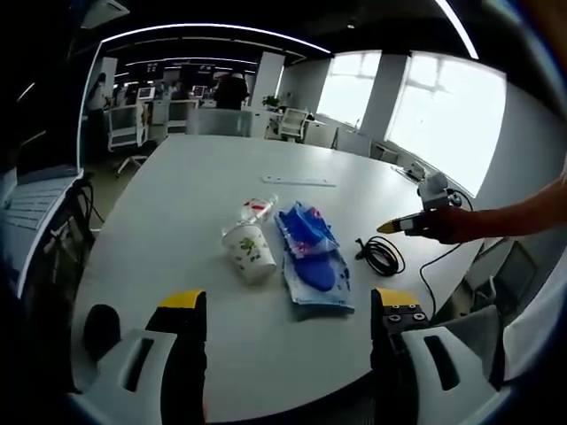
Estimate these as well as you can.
| the point at x=189, y=287 distance to camera | 0.24 m |
| the point at x=373, y=115 depth estimate | 2.73 m |
| depth offset the point at x=359, y=166 relative to the point at x=142, y=296 | 0.90 m |
| the point at x=305, y=243 z-depth | 0.35 m |
